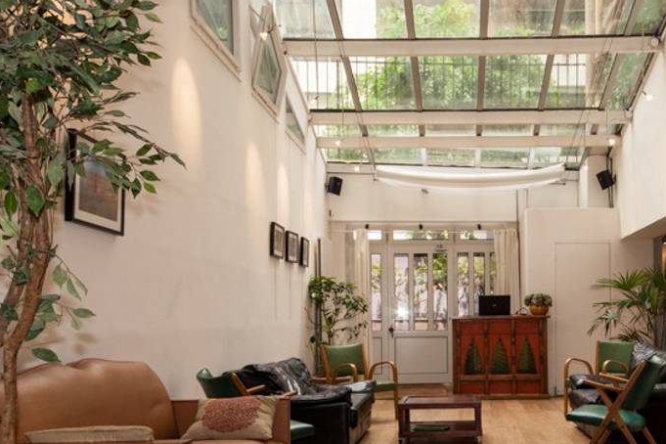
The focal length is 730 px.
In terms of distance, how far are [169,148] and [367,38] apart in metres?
4.05

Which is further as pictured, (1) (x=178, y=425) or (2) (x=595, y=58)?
(2) (x=595, y=58)

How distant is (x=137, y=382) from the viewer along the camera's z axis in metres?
3.92

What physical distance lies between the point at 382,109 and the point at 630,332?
15.3 ft

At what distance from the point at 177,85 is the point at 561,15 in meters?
4.55

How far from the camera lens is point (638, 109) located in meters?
9.36

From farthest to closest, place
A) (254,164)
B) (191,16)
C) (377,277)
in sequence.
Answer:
(377,277)
(254,164)
(191,16)

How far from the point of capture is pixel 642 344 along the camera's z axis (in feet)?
25.5

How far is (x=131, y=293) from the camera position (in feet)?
15.1

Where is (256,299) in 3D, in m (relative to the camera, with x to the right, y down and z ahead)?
(-0.72, 0.79, 7.37)

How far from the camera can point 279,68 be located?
28.0 ft

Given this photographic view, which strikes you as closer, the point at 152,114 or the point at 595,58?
the point at 152,114

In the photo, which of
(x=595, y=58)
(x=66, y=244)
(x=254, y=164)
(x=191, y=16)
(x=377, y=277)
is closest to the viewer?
(x=66, y=244)

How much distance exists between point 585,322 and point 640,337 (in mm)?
994

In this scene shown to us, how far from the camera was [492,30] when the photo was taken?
833 cm

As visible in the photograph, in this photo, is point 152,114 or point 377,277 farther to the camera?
point 377,277

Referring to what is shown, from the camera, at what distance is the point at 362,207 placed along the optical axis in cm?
1231

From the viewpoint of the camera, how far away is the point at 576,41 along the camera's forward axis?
26.3 ft

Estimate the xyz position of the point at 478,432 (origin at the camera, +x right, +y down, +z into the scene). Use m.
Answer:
(1.34, 1.94, 6.42)

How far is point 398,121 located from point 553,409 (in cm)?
452

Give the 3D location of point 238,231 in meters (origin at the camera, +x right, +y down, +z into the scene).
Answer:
(-0.81, 0.10, 6.77)

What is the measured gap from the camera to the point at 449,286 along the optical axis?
12.2 m

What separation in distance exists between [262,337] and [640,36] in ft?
17.7
